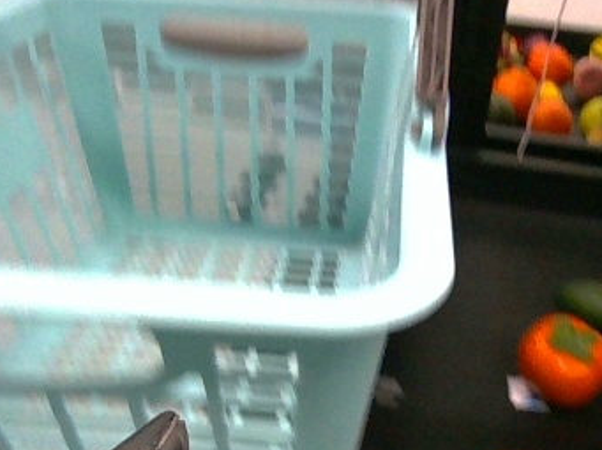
Estimate the depth separation of the spot at pixel (94, 226) relative to the spot at pixel (255, 329). Tell me briefly.

Estimated 36.1 centimeters.

Determine the distance from the spot at pixel (576, 147) to the spot at pixel (150, 76). Tell me briefly.

About 68.2 centimeters.

Could you estimate how far the spot at pixel (576, 147) is from the camera? Tell me briefly.

Its depth is about 100.0 centimeters.

